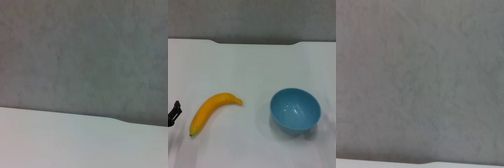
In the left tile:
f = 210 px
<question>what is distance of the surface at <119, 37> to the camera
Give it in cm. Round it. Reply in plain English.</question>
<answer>The z-distance from the camera to the surface at <119, 37> is 48 cm.</answer>
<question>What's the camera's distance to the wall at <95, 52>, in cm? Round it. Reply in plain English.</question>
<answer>The camera is separated from the wall at <95, 52> by 49 cm.</answer>
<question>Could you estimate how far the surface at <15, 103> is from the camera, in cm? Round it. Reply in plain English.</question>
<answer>The camera sees the surface at <15, 103> at a depth of 55 cm.</answer>
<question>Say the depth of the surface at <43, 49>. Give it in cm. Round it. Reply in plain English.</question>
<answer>The scene depth at the surface at <43, 49> is 49 cm.</answer>
